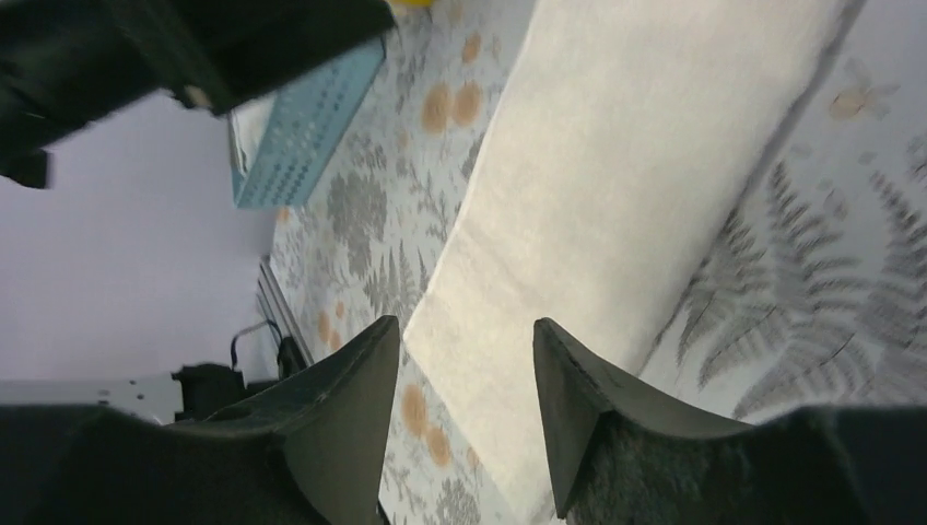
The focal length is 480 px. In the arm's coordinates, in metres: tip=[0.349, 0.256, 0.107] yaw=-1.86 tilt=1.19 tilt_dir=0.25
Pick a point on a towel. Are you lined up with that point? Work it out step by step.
Towel: at (655, 86)
Where the gripper would land if lowered vertically: (649, 312)
Gap right in the picture ≈ 0.006 m
Gap up in the picture ≈ 0.101 m
Picture right, in the arm's axes = (cos(yaw), sin(yaw)) = (cos(-1.86), sin(-1.86)) = (-0.285, -0.958)
Picture up, in the arm's axes = (-sin(yaw), cos(yaw)) = (0.958, -0.285)
Move = gap right × picture right + gap up × picture up = 0.006 × (-0.285, -0.958) + 0.101 × (0.958, -0.285) = (0.095, -0.035) m
New position = tip + move = (0.349, 0.256) + (0.095, -0.035) = (0.444, 0.221) m
Length of the move = √(0.095² + (-0.035)²) = 0.101 m
Lined up (within 0.02 m)? 0.101 ≥ 0.02, so no
